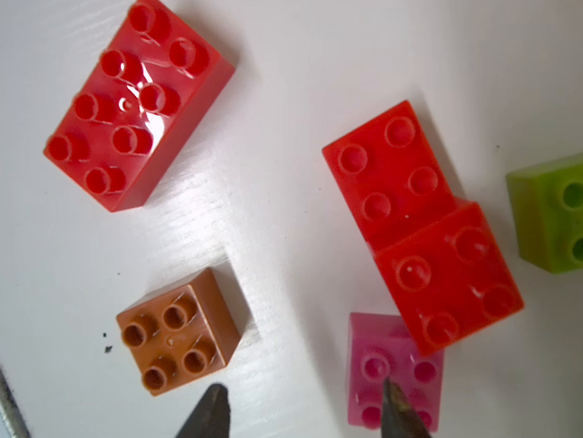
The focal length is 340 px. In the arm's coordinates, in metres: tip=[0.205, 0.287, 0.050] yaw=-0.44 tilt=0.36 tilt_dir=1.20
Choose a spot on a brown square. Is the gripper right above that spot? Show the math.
Brown square: pixel (178, 331)
Going straight down, the gripper lands at: (306, 334)
Gap right in the picture ≈ -0.045 m
Gap up in the picture ≈ 0.007 m
Picture right, in the arm's axes = (cos(yaw), sin(yaw)) = (cos(-0.44), sin(-0.44)) = (0.905, -0.426)
Picture up, in the arm's axes = (-sin(yaw), cos(yaw)) = (0.426, 0.905)
Move = gap right · picture right + gap up · picture up = -0.045 · (0.905, -0.426) + 0.007 · (0.426, 0.905) = (-0.038, 0.026) m
Target = tip + move = (0.205, 0.287) + (-0.038, 0.026) = (0.167, 0.313) m
Distance to move = √((-0.038)² + 0.026²) = 0.046 m
Lined up (within 0.02 m)? 0.046 ≥ 0.02, so no
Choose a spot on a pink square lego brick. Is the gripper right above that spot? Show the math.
Pink square lego brick: pixel (384, 354)
Going straight down, the gripper lands at: (306, 334)
Gap right in the picture ≈ 0.027 m
Gap up in the picture ≈ 0.004 m
Picture right, in the arm's axes = (cos(yaw), sin(yaw)) = (cos(-0.44), sin(-0.44)) = (0.905, -0.426)
Picture up, in the arm's axes = (-sin(yaw), cos(yaw)) = (0.426, 0.905)
Move = gap right · picture right + gap up · picture up = 0.027 · (0.905, -0.426) + 0.004 · (0.426, 0.905) = (0.026, -0.008) m
Target = tip + move = (0.205, 0.287) + (0.026, -0.008) = (0.231, 0.279) m
Distance to move = √(0.026² + (-0.008)²) = 0.027 m
Lined up (within 0.02 m)? 0.027 ≥ 0.02, so no
